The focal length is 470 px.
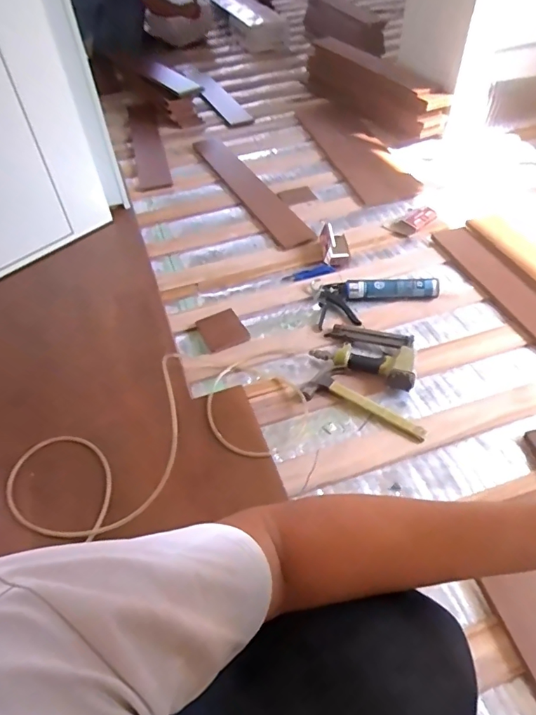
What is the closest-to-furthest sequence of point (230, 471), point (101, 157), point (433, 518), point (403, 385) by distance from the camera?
point (433, 518)
point (230, 471)
point (403, 385)
point (101, 157)

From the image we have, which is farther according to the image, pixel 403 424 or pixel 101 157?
pixel 101 157

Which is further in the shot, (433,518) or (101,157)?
(101,157)

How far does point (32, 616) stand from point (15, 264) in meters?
1.575

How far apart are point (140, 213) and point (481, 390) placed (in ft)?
4.469

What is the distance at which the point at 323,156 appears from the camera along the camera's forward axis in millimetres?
2163

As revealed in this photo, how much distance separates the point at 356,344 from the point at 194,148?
1501 mm

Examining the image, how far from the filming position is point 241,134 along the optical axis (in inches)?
94.66

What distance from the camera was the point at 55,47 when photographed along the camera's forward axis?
1442mm

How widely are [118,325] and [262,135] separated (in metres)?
1.478

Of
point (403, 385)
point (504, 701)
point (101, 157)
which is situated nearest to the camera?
point (504, 701)

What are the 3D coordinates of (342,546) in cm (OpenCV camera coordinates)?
(6.0, 15.3, 38.5)

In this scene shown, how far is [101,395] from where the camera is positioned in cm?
155.0

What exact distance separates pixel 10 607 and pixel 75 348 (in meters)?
1.334

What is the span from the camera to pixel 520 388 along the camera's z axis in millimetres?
1162

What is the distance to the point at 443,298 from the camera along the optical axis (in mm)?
1397

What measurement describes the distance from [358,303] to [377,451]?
1.682 ft

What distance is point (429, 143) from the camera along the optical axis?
2.289 meters

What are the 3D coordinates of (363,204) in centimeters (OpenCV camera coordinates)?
(36.9, -59.3, 183.8)

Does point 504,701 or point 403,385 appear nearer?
point 504,701

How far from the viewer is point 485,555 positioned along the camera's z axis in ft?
1.192

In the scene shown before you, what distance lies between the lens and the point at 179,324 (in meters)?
1.408

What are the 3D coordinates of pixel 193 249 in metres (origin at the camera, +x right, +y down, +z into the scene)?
(-0.260, -0.379, 1.664)
